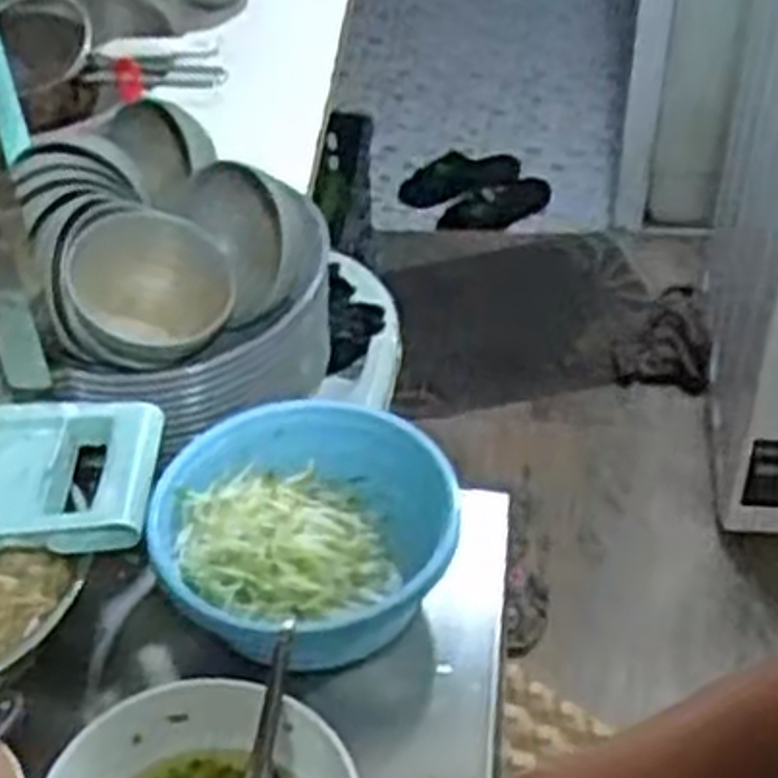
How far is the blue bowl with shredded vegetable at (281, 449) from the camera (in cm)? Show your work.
Edges: (145, 532), (460, 532)
Actual size: about 20.3 cm
Size in the image = 460 - 145 = 315 px
Focal length: about 1300 px
Depth = focal length * actual size / size in the image = 1300 * 20.3 / 315 = 83.8 cm
